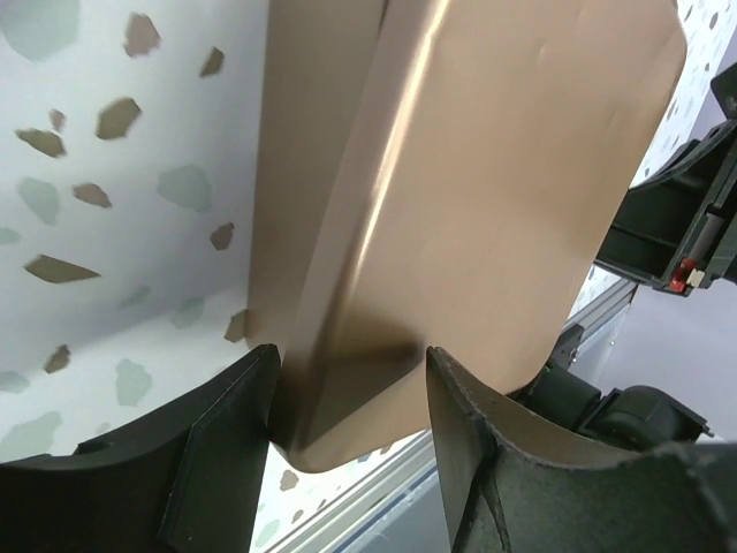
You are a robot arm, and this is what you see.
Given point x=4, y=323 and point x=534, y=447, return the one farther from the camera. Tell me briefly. I think point x=4, y=323.
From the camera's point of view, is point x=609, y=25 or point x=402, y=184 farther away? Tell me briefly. The more distant is point x=609, y=25.
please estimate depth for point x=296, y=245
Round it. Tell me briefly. Its depth is about 15cm.
